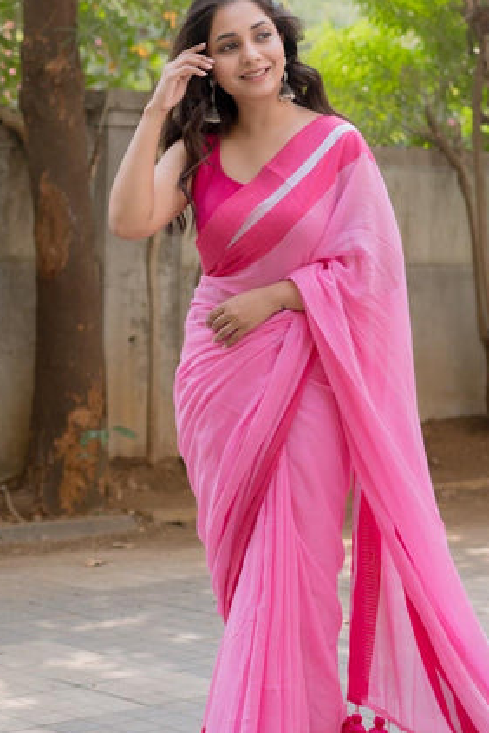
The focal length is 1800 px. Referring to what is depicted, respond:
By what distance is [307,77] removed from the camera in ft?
16.1

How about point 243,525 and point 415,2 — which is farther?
point 415,2

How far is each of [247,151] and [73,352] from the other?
448 centimetres

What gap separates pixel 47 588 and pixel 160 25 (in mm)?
4125

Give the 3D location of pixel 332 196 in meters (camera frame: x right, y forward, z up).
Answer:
(0.23, 4.72, 0.45)

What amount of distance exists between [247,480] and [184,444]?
316mm

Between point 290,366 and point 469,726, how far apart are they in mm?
1011

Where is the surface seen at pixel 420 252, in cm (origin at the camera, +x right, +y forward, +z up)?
(112, 1141, 73)

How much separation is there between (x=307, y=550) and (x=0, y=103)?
6055mm

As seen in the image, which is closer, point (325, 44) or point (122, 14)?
point (122, 14)

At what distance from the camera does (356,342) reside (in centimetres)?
461

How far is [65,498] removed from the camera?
9170 millimetres

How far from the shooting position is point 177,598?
297 inches

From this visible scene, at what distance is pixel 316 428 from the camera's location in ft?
15.0

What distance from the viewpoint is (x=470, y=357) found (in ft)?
38.3

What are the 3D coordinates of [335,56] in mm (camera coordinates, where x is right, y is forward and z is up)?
(647, 12660, 2201)

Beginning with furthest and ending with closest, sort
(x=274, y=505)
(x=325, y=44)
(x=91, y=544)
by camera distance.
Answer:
(x=325, y=44)
(x=91, y=544)
(x=274, y=505)

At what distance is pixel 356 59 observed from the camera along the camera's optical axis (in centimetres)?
1215

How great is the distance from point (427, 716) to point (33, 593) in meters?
3.33

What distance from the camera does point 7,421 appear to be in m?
9.58

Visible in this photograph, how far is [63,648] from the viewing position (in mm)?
6558

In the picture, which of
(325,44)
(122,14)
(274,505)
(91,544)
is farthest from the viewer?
(325,44)
